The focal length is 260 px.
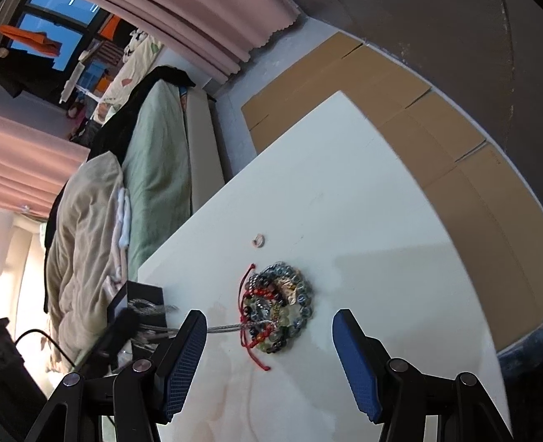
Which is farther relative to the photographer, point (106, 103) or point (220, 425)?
point (106, 103)

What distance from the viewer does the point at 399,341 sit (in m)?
0.14

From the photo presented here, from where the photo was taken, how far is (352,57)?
2.887 ft

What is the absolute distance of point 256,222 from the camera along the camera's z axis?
0.864ft

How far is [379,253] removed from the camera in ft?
0.55

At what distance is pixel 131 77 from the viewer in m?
1.30

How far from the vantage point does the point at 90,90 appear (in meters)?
1.37

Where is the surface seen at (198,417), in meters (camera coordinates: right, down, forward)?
(-0.086, 0.226, 0.224)

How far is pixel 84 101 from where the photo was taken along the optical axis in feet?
6.04

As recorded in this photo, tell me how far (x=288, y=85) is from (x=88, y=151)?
1525mm

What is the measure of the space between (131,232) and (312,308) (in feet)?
1.67

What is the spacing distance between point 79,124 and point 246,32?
1776mm

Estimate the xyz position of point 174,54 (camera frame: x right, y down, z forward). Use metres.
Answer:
(-0.572, -1.029, 1.239)

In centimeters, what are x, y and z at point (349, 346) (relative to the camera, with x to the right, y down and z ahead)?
(3.1, 4.8, 8.8)

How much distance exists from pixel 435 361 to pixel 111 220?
70.7 cm

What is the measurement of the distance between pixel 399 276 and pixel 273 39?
5.723 feet

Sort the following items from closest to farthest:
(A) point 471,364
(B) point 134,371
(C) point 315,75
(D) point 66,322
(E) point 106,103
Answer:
(B) point 134,371 < (A) point 471,364 < (D) point 66,322 < (C) point 315,75 < (E) point 106,103

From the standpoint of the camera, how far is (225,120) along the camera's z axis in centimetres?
134.2

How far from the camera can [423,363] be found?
0.399 feet

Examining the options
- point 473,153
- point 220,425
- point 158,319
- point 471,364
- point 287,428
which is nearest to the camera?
point 471,364

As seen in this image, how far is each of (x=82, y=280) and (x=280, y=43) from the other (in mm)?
1567

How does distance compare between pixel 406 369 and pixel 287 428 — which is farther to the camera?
pixel 287 428

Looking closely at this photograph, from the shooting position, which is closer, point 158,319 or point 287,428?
point 287,428
